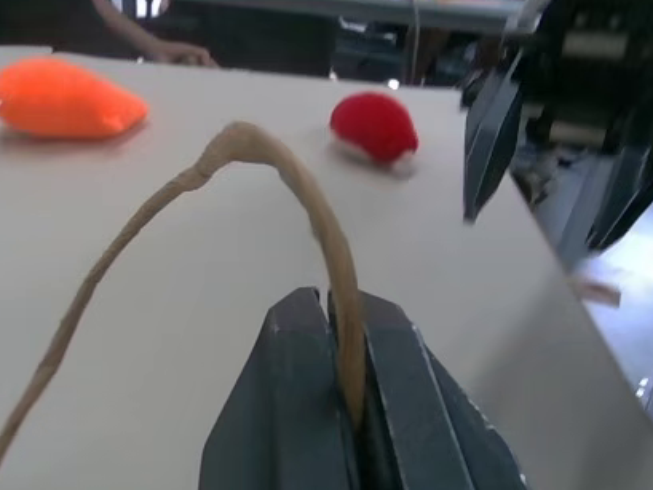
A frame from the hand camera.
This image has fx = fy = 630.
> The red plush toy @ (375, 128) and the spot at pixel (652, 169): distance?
Estimated: 269 millimetres.
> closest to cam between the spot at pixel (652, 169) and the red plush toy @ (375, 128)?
The spot at pixel (652, 169) is in front.
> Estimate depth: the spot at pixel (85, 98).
It's 469 millimetres away.
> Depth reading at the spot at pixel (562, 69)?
I'd estimate 243 millimetres.
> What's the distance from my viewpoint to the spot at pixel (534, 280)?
Maybe 399 millimetres.
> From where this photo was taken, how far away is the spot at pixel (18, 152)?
The depth is 483 millimetres.
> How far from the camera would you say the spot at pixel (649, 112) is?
It's roughly 235 millimetres from the lens.
